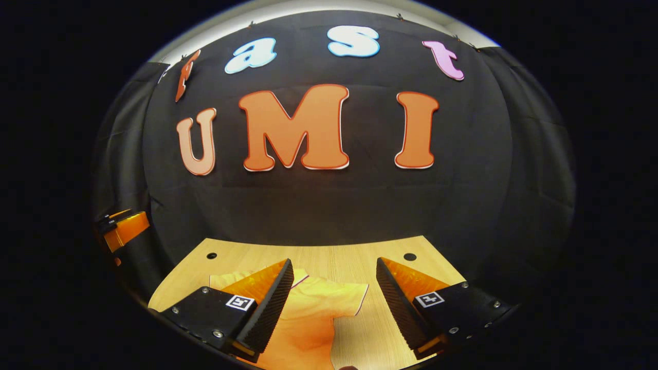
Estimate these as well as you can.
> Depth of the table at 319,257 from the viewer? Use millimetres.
608mm
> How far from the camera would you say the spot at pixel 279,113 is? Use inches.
17.9in
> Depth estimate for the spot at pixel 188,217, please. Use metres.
0.566m
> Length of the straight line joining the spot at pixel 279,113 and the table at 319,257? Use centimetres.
60.7cm
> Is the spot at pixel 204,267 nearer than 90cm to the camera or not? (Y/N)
Y
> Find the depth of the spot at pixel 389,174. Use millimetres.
533mm
